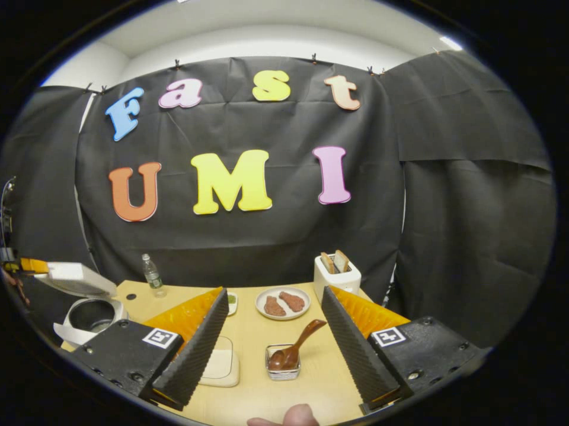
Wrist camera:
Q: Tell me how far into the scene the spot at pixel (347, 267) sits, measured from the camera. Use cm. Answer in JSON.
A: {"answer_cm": 63.2}
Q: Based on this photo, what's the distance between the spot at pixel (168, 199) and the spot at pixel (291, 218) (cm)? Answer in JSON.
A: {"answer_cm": 58.9}
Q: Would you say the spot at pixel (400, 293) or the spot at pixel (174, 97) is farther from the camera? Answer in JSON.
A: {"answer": "spot at pixel (400, 293)"}
